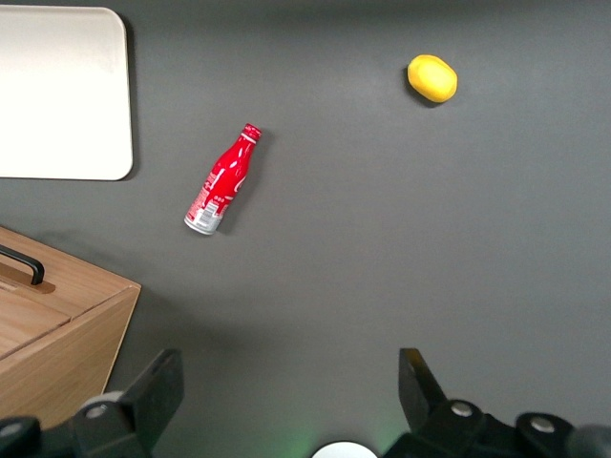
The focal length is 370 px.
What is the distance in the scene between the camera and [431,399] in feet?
0.341

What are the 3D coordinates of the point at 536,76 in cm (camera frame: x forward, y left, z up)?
(58.5, -36.3, 24.6)

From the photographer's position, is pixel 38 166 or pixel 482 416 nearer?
pixel 482 416

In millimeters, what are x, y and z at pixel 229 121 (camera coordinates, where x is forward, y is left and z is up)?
(607, 133, 178)

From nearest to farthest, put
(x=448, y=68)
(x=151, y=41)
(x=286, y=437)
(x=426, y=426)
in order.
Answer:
(x=426, y=426) → (x=448, y=68) → (x=151, y=41) → (x=286, y=437)

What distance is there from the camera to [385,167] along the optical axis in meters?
0.613

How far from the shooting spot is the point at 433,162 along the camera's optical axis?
2.003 feet

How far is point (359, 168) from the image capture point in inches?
24.20

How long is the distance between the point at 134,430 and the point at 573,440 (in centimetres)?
10.3

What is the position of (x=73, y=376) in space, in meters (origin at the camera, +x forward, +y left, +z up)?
(0.529, 0.343, -0.214)

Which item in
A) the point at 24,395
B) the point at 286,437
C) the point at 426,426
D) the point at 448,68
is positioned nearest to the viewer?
the point at 426,426

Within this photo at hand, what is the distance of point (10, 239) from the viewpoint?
0.616m

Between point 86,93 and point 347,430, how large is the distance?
2.487ft

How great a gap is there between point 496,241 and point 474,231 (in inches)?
1.77

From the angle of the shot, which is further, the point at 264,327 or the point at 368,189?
the point at 264,327

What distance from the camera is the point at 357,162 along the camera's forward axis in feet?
2.012

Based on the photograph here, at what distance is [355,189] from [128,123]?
15.54 inches

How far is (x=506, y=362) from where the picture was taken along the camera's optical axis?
2.192 feet

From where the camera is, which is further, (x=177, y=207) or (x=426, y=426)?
(x=177, y=207)

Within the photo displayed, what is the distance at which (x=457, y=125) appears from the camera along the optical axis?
1.969 feet

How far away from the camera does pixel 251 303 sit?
65.8cm

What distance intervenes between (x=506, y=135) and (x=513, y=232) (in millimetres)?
165

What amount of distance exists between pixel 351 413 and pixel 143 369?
400 mm
